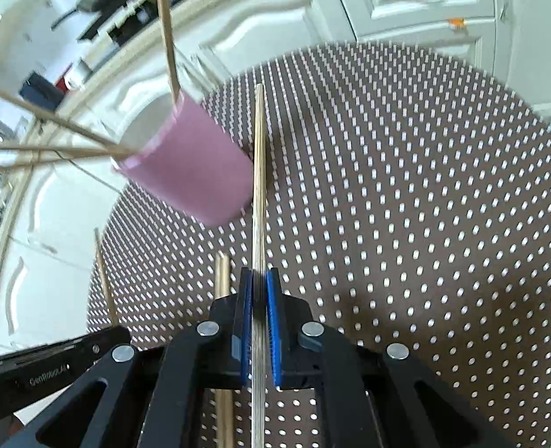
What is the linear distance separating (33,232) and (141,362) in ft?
3.695

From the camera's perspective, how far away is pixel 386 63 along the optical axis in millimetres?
240

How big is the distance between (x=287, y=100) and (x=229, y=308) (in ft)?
0.840

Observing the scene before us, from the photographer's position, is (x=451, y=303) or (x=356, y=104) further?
(x=356, y=104)

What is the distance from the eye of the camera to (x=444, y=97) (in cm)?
19.7

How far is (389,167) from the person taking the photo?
203mm

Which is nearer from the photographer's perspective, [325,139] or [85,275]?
[325,139]

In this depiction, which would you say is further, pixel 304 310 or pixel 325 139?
pixel 325 139

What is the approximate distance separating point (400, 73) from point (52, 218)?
1.212 metres

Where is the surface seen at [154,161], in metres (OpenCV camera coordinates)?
(-0.083, -0.042, 0.172)

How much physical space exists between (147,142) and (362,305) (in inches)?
8.66

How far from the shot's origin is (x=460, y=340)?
135 mm

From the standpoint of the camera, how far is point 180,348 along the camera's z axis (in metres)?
0.069

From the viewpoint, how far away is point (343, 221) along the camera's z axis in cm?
20.4

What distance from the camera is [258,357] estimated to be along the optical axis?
0.357ft

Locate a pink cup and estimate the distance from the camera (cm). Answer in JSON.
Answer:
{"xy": [192, 167], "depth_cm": 19.3}

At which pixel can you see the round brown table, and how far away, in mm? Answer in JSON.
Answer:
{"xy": [435, 208], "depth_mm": 174}

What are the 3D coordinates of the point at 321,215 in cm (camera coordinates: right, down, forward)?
(3.7, -0.6, 21.4)

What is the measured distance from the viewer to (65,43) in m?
0.863
